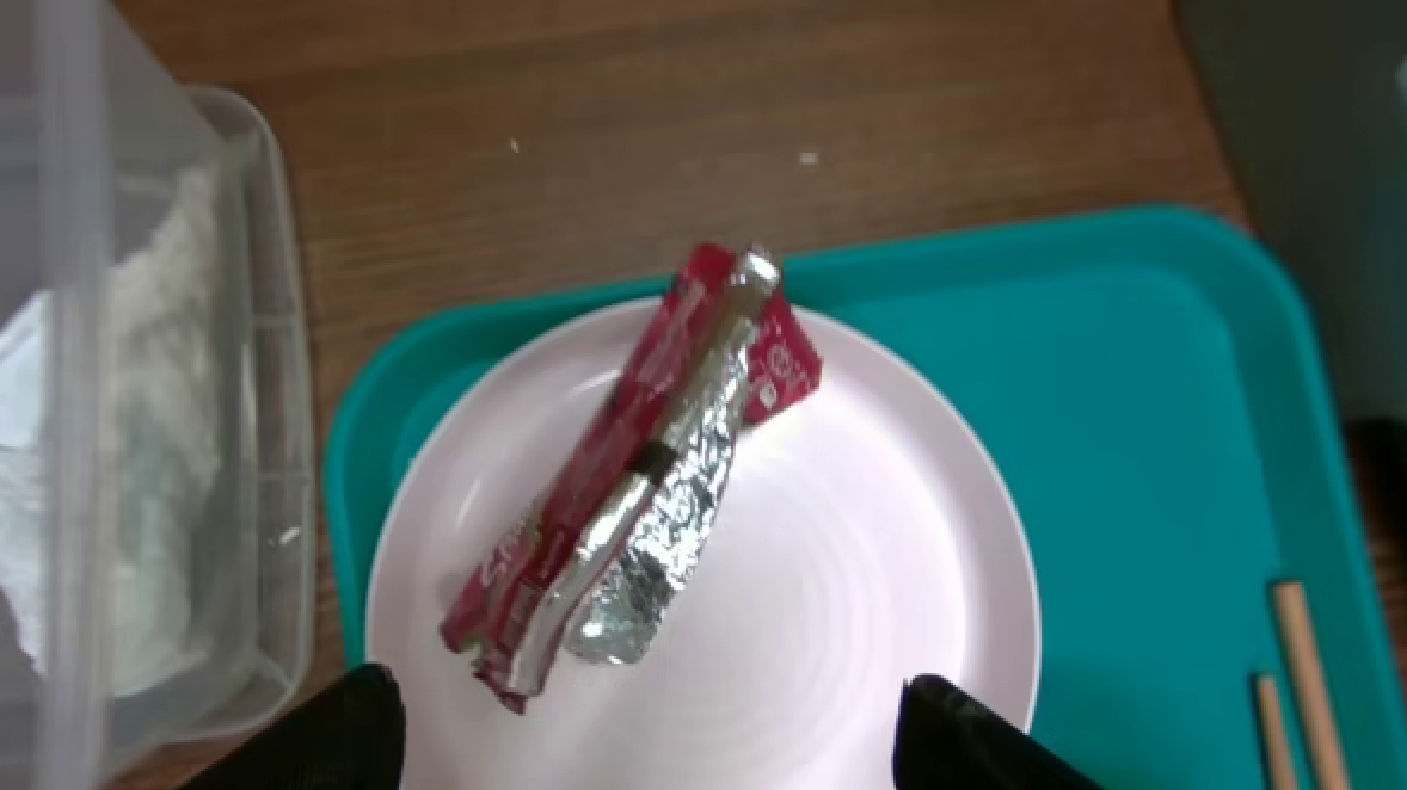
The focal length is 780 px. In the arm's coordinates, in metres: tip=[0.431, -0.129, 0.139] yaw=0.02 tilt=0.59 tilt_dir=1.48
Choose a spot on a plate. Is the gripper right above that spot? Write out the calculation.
Plate: at (710, 750)
Spot straight below the gripper: (618, 617)
Offset right in the picture ≈ 0.028 m
Offset up in the picture ≈ -0.043 m
Picture right, in the arm's axes = (cos(yaw), sin(yaw)) = (cos(0.02), sin(0.02)) = (1.000, 0.020)
Picture up, in the arm's axes = (-sin(yaw), cos(yaw)) = (-0.020, 1.000)
Move = offset right × picture right + offset up × picture up = 0.028 × (1.000, 0.020) + (-0.043) × (-0.020, 1.000) = (0.029, -0.042) m
Goal = tip + move = (0.431, -0.129) + (0.029, -0.042) = (0.460, -0.171) m
Distance to move = √(0.029² + (-0.042)²) = 0.051 m
Lined up (within 0.02 m)? 0.051 ≥ 0.02, so no
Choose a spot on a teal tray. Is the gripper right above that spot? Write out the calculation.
Teal tray: at (1109, 335)
Spot straight below the gripper: (618, 617)
Offset right in the picture ≈ 0.160 m
Offset up in the picture ≈ 0.086 m
Picture right, in the arm's axes = (cos(yaw), sin(yaw)) = (cos(0.02), sin(0.02)) = (1.000, 0.020)
Picture up, in the arm's axes = (-sin(yaw), cos(yaw)) = (-0.020, 1.000)
Move = offset right × picture right + offset up × picture up = 0.160 × (1.000, 0.020) + 0.086 × (-0.020, 1.000) = (0.158, 0.089) m
Goal = tip + move = (0.431, -0.129) + (0.158, 0.089) = (0.589, -0.040) m
Distance to move = √(0.158² + 0.089²) = 0.181 m
Lined up (within 0.02 m)? 0.181 ≥ 0.02, so no
